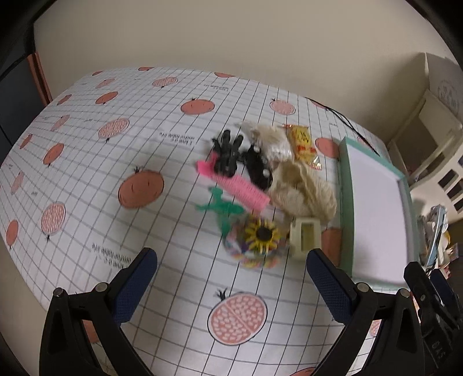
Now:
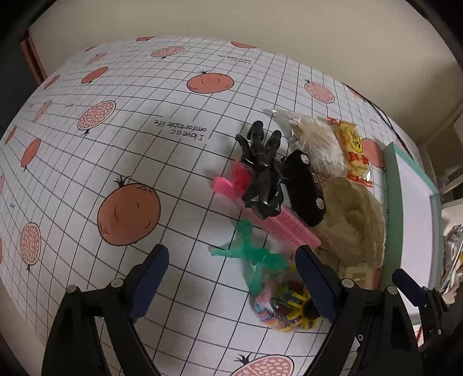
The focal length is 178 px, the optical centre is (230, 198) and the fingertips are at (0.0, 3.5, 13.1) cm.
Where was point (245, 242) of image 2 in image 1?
[218, 200]
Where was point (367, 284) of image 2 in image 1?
[316, 232]
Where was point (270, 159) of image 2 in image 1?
[231, 149]
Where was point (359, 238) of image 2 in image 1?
[303, 198]
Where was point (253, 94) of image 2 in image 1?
[228, 113]
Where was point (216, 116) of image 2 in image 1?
[201, 130]
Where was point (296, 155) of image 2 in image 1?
[251, 148]
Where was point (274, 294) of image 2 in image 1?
[239, 235]
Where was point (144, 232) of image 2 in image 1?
[152, 199]
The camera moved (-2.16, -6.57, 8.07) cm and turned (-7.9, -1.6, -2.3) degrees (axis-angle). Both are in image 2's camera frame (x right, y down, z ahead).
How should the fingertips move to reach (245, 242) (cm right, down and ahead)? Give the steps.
Match in image 1: (218, 200)
Lens distortion: small
With the camera's turn undone = (218, 200) rotated by (7.9, 1.6, 2.3) degrees = (223, 175)
Parallax in y = 175 - 242 = -67 px
Pixels from centre = 175 - 198 = -23 px
Depth = (focal length × move down - pixels from centre × move ahead) / parallax = (178 × (-6.57) - (-23) × 8.07) / (-67) = (-1169.46 - (-185.61)) / (-67) = -983.85 / (-67) = 14.7 cm
Right of the camera = (x - centre x) × depth / focal length = (245 - 230) × 14.7 / 178 = 1.2 cm
Down from the camera = (y - centre y) × depth / focal length = (242 - 198) × 14.7 / 178 = 3.6 cm
Offset = (right, down, depth) - fingertips = (1.2, 3.6, 14.7) - (0.0, 3.5, 13.1) = (1.2, 0.1, 1.6) cm
Between the fingers? no
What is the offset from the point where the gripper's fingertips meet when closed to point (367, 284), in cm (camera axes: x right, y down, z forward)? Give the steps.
Match in image 1: (316, 232)
Lens distortion: too large to triangulate
Depth by eye ≈ 12.0 cm
Right of the camera ≈ 13.3 cm
Down from the camera ≈ 8.4 cm
Offset = (right, down, depth) - fingertips = (13.3, 8.4, 12.0) - (0.0, 3.5, 13.1) = (13.3, 4.9, -1.1) cm
Between the fingers? no
